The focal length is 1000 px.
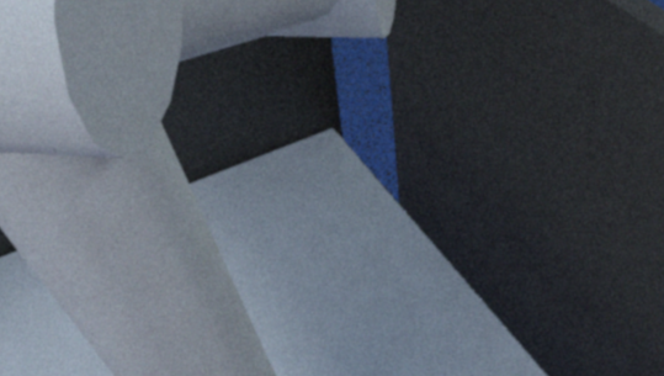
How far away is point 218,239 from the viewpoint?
3.093 ft

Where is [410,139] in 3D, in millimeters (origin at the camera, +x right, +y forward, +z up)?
(84, 1076, 51)

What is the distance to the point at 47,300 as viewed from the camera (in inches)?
35.64

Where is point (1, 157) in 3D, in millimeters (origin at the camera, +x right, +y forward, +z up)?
(-84, 254, 8)

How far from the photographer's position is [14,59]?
21.0cm

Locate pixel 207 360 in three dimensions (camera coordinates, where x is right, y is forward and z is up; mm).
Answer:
(-46, 371, -64)

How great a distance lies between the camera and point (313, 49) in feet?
3.240

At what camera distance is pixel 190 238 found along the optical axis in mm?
328

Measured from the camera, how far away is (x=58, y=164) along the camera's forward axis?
261mm

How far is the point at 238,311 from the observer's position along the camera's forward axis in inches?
15.17

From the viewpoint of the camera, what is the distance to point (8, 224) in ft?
0.945

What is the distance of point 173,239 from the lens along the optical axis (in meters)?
0.315

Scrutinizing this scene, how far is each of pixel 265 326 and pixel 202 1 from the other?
0.569m
